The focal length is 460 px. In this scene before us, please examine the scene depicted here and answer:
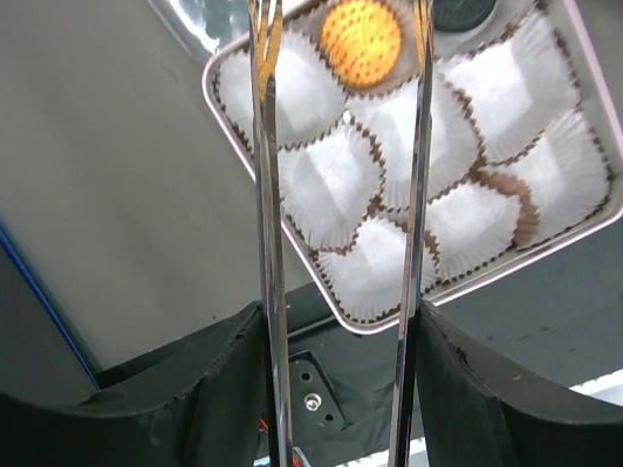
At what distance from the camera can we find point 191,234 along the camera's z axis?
331mm

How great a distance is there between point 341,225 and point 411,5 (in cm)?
13.4

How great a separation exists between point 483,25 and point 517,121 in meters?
0.056

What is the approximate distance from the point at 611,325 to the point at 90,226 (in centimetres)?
38.0

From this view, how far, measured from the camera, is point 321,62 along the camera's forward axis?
0.260 meters

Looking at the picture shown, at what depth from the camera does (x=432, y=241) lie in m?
0.284

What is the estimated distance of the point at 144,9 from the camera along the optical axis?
293 millimetres

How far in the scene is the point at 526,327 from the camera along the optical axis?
316mm

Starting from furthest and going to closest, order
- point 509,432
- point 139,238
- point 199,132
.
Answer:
point 139,238, point 199,132, point 509,432

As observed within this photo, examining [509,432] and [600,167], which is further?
[600,167]

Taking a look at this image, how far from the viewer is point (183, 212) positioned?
32.7 cm

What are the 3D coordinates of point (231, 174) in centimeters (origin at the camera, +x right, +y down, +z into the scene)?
(-5.4, -3.9, 31.6)

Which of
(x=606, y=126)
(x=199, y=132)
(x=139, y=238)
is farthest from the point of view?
(x=139, y=238)

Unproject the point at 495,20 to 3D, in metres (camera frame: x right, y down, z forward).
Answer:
(0.102, -0.117, 0.249)

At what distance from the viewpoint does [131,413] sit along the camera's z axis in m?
0.058

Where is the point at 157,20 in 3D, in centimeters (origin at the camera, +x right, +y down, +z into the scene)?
(-9.6, -13.3, 29.4)

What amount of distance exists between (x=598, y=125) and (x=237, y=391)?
245 mm

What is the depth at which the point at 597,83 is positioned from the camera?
22.6 cm

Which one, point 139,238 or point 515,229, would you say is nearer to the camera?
point 515,229

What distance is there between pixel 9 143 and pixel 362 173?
0.245 meters

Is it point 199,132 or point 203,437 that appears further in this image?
point 199,132

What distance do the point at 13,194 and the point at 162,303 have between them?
5.09 inches

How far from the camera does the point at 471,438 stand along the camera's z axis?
0.078m
